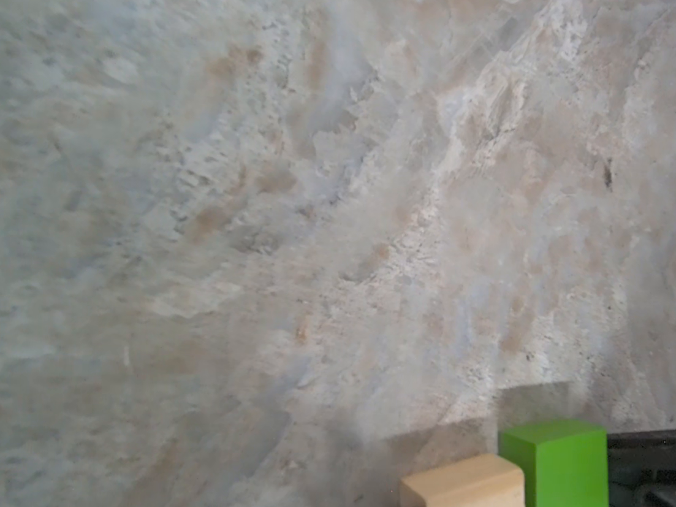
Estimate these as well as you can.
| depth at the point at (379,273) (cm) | 11 |
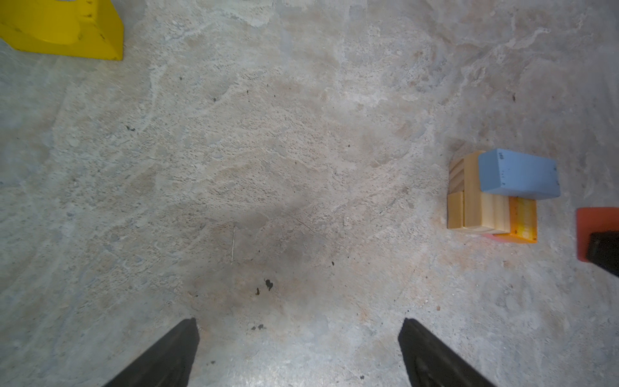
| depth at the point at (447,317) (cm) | 18 |
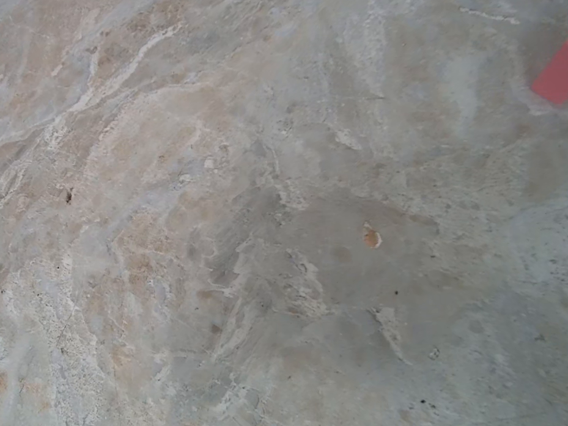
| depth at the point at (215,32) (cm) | 28 |
